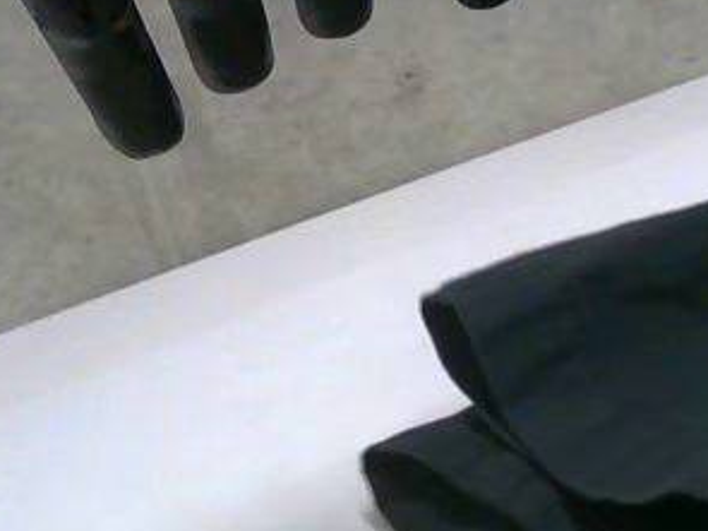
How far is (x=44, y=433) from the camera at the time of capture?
1.459 feet

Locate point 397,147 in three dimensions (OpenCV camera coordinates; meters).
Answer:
(0.035, -0.090, 0.747)

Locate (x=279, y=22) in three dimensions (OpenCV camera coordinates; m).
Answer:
(-0.049, -0.168, 0.696)

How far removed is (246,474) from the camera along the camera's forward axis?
0.344m

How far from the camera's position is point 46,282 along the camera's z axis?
663 mm

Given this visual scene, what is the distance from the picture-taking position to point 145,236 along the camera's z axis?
0.684 m

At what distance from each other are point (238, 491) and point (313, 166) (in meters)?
0.418

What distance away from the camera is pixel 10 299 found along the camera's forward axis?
0.656 meters

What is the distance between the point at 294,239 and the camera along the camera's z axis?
2.205ft

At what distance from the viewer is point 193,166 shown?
0.690m

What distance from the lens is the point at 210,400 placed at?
1.390ft

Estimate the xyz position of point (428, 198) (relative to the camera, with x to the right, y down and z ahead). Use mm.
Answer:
(54, -47, 681)

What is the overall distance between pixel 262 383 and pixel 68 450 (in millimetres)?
85

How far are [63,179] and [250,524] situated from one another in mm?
405

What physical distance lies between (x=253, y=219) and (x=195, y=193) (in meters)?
0.045

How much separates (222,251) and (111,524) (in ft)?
1.250

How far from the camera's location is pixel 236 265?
0.649 m
